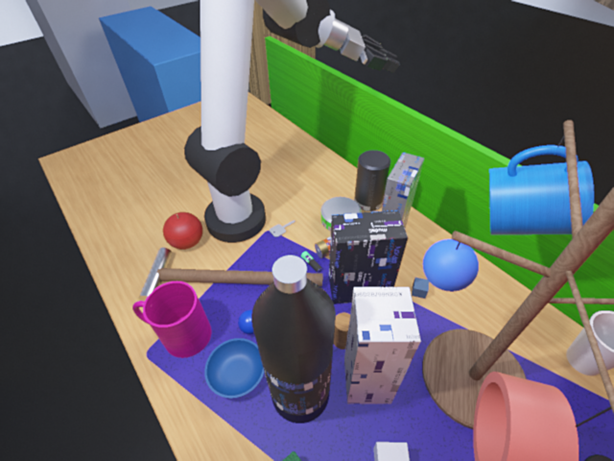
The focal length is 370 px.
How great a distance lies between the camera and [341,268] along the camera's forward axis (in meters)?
0.574

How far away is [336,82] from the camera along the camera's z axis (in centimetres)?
100.5

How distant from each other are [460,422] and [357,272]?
252mm

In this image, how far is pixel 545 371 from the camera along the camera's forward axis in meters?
0.567

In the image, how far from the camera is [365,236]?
53.5cm

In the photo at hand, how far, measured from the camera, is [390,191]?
1.991 feet

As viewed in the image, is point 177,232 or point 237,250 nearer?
point 177,232

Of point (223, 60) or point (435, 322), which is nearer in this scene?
point (223, 60)

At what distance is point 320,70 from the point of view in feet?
3.392

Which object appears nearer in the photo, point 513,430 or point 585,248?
point 513,430

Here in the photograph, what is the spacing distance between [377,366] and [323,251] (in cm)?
29.6

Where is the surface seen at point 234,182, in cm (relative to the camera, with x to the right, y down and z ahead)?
(-13.0, -8.5, 65.5)

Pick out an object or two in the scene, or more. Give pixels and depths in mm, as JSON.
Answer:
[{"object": "mug", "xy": [536, 195], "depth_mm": 442}, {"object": "bowl", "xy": [234, 368], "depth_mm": 574}, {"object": "can", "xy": [371, 180], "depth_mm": 742}, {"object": "ball", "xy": [450, 265], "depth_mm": 371}]

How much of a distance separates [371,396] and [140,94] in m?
2.051

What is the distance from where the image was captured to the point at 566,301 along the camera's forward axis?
38.2 centimetres

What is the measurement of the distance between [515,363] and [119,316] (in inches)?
25.99

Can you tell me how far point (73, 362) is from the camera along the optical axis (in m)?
1.362

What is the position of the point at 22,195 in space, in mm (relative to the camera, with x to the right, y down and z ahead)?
(-1559, -192, 2003)
